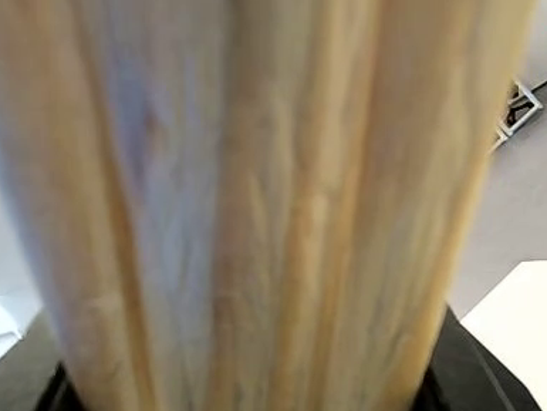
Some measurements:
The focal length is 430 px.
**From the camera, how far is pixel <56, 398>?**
0.055m

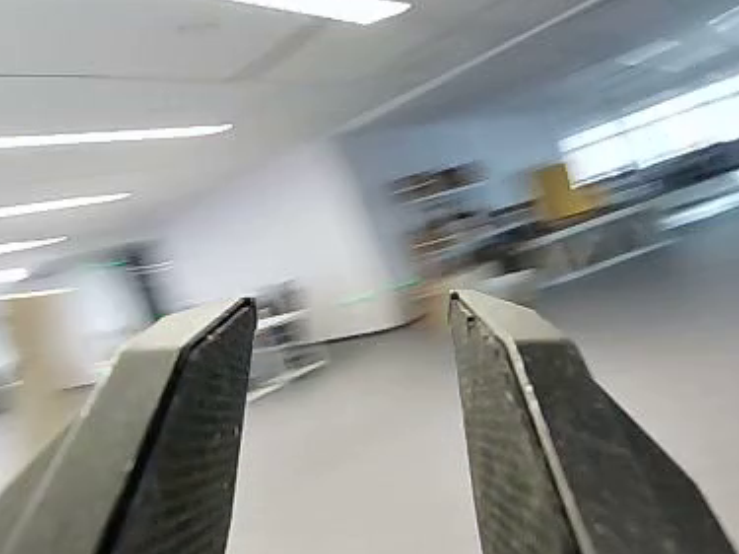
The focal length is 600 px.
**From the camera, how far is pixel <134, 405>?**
0.064m

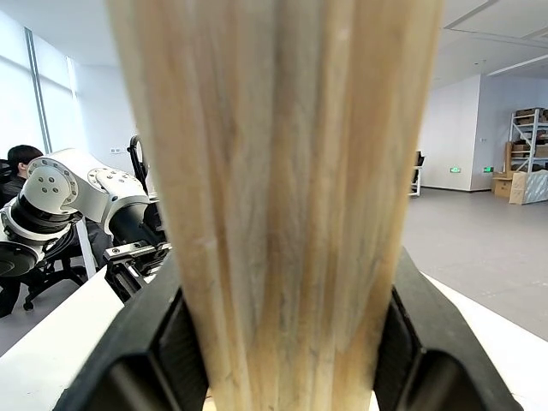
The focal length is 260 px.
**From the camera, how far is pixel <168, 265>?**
0.072m

